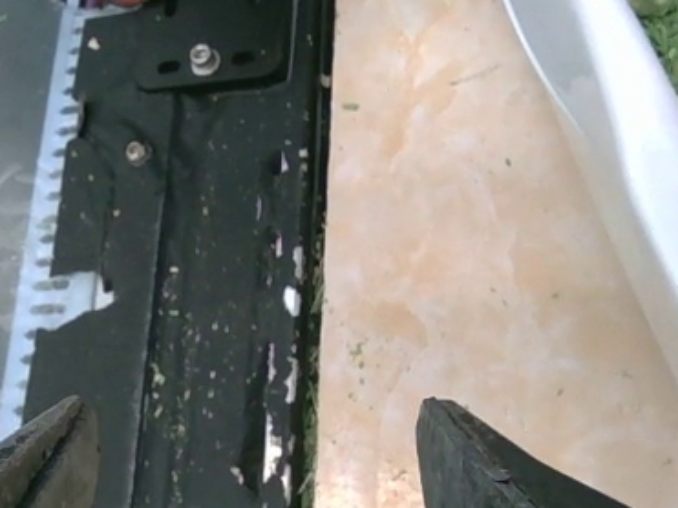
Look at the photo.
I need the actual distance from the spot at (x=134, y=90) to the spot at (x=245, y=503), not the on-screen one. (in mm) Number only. 189
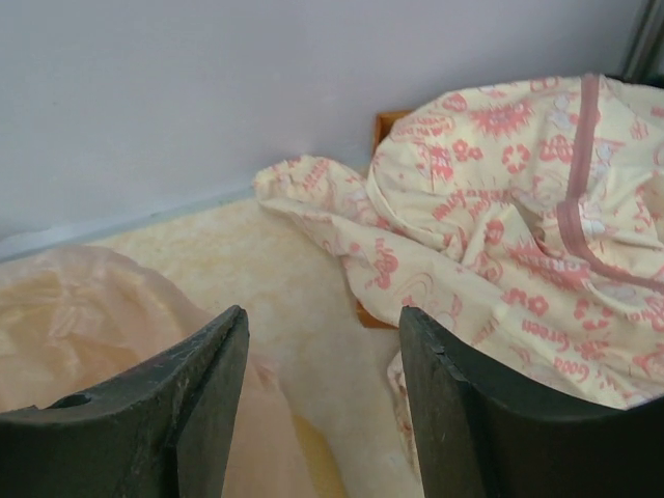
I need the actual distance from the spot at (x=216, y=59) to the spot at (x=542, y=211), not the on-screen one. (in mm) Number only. 356
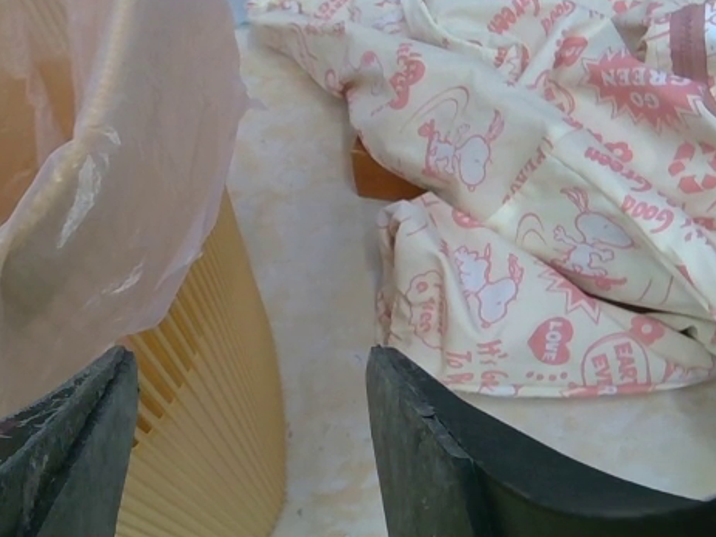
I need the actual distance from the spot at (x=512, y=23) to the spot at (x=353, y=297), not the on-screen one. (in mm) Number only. 200
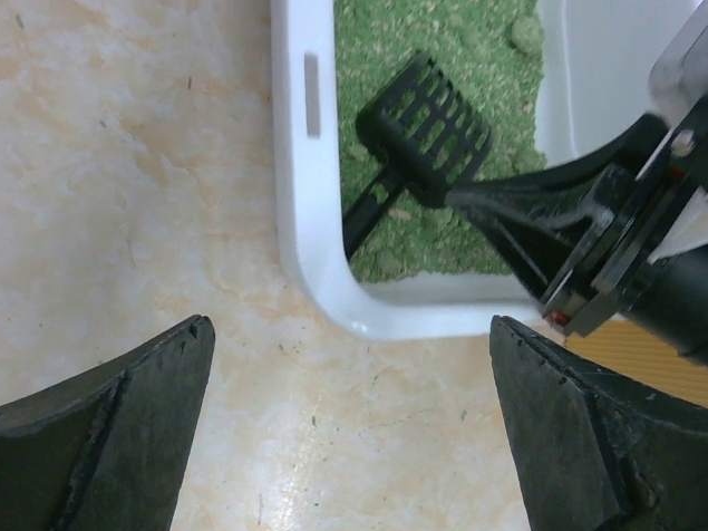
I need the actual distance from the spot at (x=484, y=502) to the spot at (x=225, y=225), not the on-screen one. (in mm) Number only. 311
